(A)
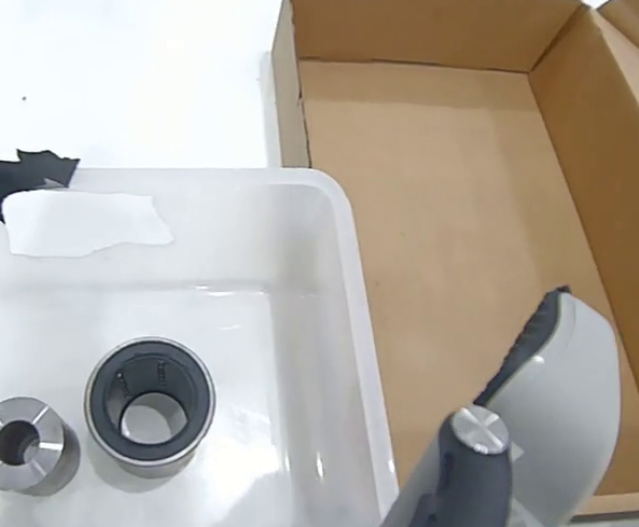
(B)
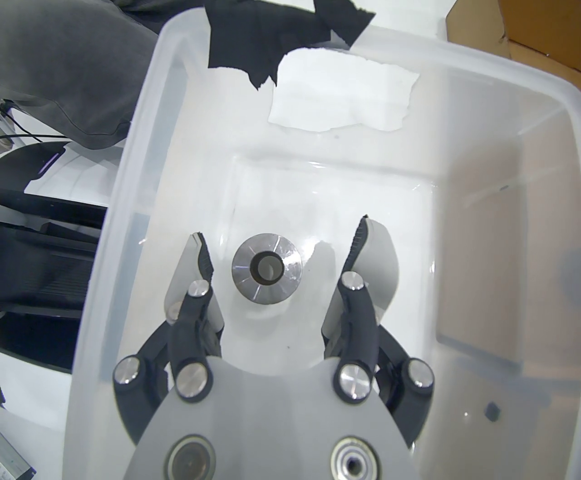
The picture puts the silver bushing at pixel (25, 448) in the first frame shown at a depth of 7.9 in.
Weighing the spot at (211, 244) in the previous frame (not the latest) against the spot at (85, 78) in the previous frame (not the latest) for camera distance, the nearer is the spot at (211, 244) in the previous frame (not the latest).
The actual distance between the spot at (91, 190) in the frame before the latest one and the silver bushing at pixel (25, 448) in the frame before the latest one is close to 4.6 in.
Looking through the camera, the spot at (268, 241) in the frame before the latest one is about 10.5 in away.
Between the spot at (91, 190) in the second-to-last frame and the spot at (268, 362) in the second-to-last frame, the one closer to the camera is the spot at (91, 190) in the second-to-last frame.
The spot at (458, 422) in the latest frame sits 4.7 in from the camera.
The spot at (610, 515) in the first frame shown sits 9.1 in from the camera.
